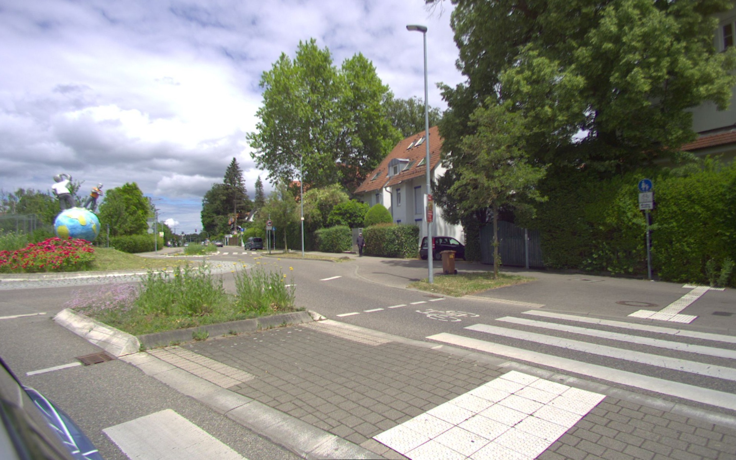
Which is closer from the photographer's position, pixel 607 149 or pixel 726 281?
pixel 726 281

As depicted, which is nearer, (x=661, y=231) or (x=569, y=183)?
(x=661, y=231)

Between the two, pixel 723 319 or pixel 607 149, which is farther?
pixel 607 149

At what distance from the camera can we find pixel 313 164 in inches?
1899

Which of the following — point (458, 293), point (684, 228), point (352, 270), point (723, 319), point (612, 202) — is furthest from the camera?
point (352, 270)

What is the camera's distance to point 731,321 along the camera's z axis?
252 inches

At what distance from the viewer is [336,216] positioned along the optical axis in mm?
35859

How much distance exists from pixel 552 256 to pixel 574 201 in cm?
233

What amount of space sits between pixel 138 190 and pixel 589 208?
2112 inches

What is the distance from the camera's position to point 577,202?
46.8 feet

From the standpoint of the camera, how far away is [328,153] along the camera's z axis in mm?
42501

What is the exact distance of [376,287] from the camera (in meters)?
11.7

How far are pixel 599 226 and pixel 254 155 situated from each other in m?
40.4

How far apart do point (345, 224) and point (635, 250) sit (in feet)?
82.1

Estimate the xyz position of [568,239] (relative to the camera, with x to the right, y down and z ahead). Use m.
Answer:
(7.95, 0.38, 14.72)

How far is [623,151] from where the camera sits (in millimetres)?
14801

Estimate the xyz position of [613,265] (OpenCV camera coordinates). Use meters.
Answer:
(8.87, 1.25, 13.52)

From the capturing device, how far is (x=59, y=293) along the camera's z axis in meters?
10.5

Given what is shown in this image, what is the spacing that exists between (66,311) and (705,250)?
624 inches

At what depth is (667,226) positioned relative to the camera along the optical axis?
38.7 ft

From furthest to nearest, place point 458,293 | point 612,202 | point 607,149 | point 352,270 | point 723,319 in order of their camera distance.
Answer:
point 352,270 → point 607,149 → point 612,202 → point 458,293 → point 723,319

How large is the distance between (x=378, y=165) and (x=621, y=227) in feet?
114

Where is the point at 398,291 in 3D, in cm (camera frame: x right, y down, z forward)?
(103, 171, 1070)
